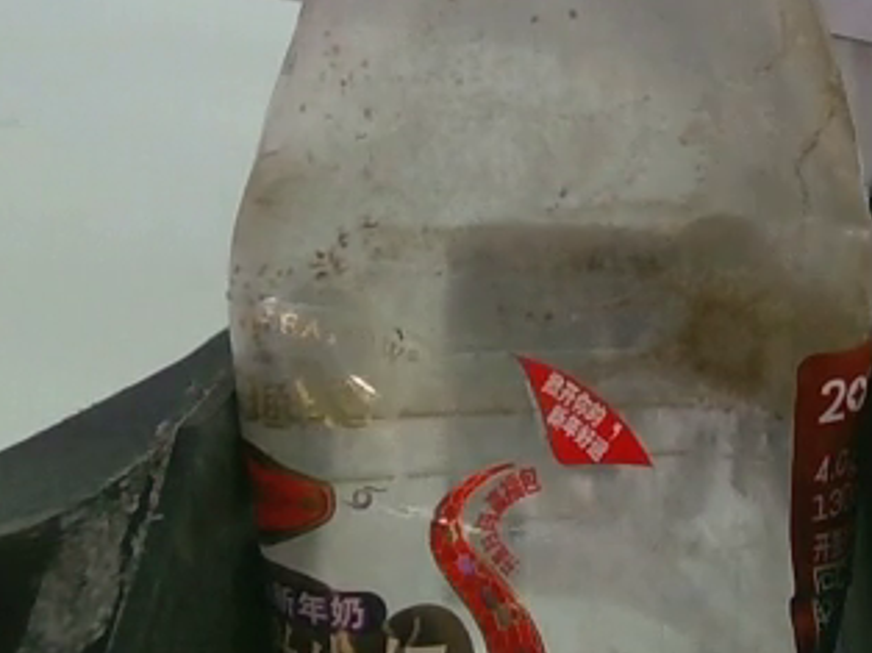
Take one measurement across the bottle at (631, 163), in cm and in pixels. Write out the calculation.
True size ≈ 6.0 cm
Endpoints: (256, 163), (856, 163)
Size in the image = 856 - 256 = 600 px
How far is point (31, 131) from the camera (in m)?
0.67
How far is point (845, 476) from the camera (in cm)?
11.0
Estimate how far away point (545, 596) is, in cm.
9.9
